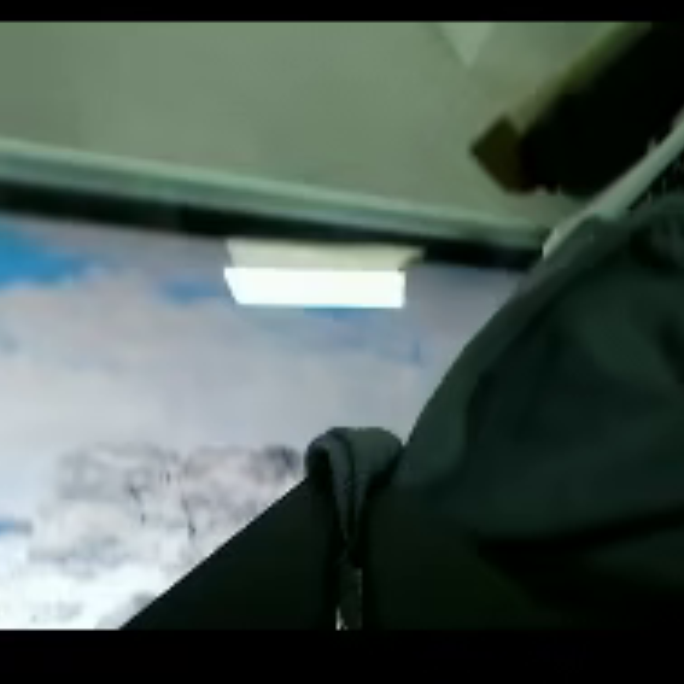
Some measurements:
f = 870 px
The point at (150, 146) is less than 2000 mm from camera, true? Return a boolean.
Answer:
True
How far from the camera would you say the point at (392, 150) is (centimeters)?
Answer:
115.8
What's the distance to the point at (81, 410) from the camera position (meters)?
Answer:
0.815
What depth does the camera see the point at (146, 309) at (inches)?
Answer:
36.4
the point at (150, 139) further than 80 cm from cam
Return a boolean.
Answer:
True
